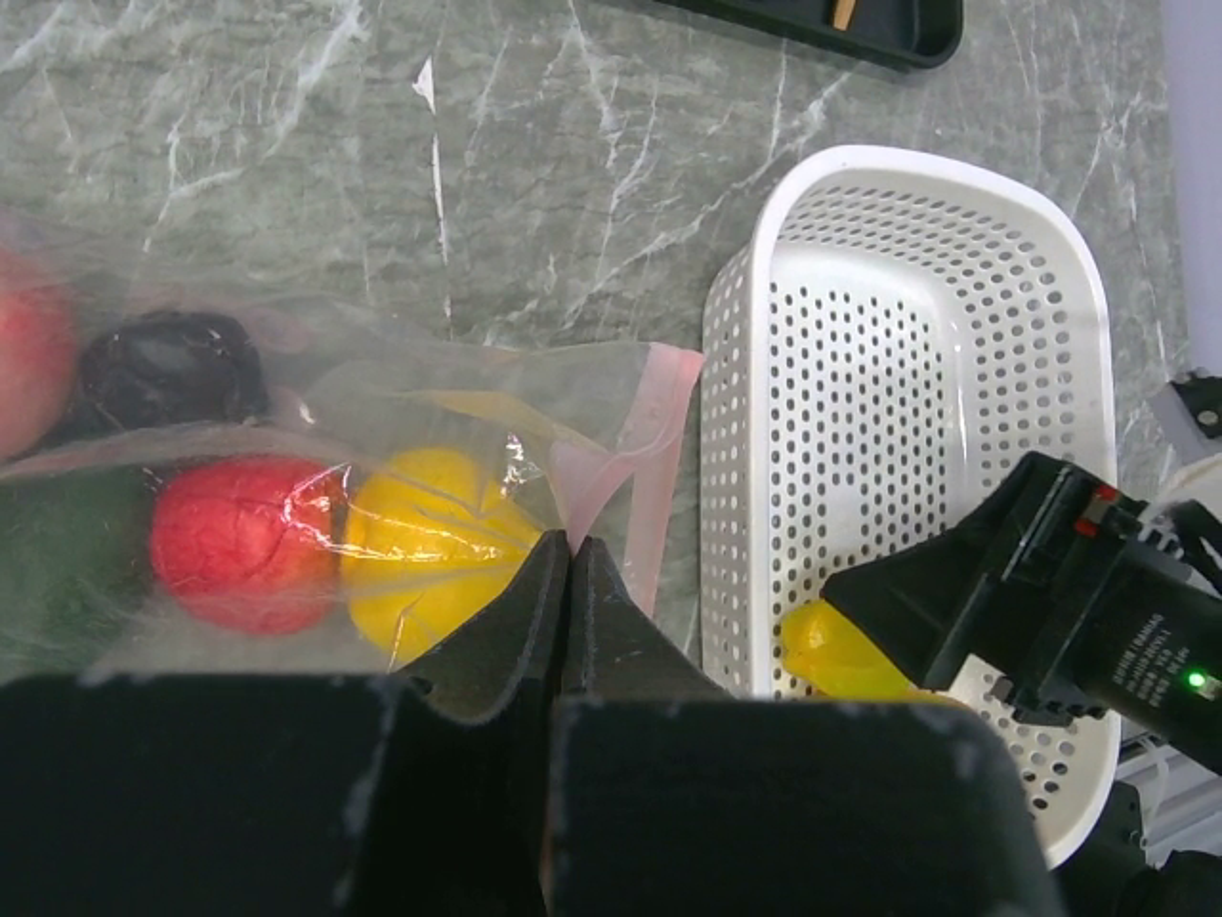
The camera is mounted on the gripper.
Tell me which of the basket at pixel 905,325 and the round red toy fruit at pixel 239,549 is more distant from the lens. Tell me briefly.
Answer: the basket
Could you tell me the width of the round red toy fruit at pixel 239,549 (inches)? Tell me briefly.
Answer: Best guess: 2.3 inches.
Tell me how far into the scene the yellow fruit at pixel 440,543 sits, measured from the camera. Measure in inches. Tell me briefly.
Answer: 10.1 inches, roughly.
